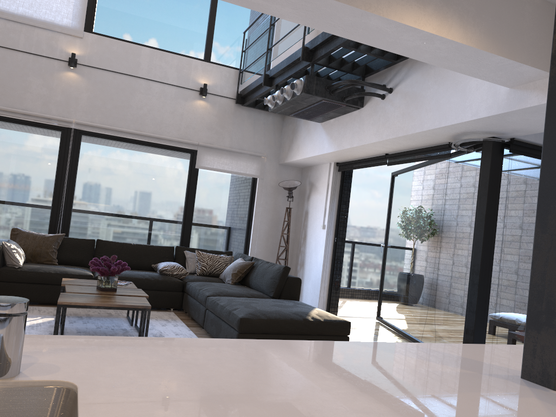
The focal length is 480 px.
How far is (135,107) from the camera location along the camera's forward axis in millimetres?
6437

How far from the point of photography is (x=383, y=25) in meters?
2.67

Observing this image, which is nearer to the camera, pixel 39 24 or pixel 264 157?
pixel 39 24

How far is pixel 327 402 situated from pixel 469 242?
3867mm

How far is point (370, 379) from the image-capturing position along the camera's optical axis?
107cm

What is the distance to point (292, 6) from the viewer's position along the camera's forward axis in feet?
8.44

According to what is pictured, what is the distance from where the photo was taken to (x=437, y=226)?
510 cm

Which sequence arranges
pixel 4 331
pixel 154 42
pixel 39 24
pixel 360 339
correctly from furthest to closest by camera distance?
pixel 154 42 > pixel 39 24 > pixel 360 339 > pixel 4 331

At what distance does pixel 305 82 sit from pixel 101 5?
3257mm

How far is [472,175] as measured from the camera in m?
4.49

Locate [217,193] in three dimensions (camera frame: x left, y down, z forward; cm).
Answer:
(88, -32, 698)

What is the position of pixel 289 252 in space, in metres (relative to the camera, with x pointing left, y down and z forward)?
(-0.17, 0.56, 7.34)

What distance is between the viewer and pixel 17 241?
534 centimetres

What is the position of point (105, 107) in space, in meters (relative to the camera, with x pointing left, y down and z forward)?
(2.25, -1.42, 6.29)

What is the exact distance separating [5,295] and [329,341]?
14.6 feet

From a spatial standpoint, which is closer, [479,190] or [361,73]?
[479,190]

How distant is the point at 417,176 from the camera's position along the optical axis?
5.80m

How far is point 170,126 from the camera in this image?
662 cm

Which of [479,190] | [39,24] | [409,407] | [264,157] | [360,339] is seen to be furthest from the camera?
[264,157]

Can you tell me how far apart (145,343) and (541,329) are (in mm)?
983

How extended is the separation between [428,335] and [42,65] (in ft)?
18.3

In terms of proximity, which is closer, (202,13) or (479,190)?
(479,190)

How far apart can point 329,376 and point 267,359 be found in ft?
0.53
